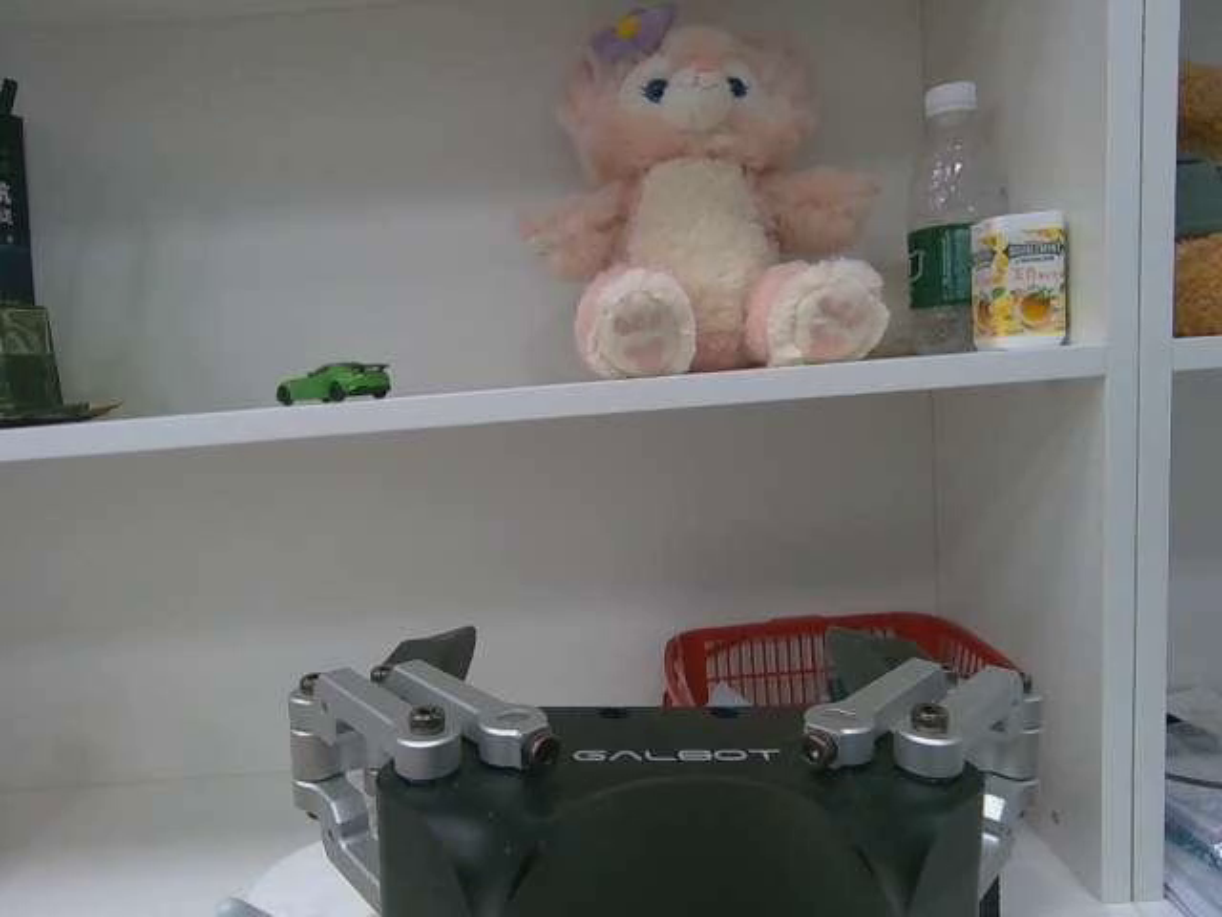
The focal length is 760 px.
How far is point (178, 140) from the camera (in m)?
0.633
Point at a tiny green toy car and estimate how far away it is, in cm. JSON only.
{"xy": [337, 381], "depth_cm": 46.6}
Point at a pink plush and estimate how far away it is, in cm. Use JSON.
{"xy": [690, 119], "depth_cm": 50.8}
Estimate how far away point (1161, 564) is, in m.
0.437
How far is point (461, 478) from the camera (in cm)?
67.1
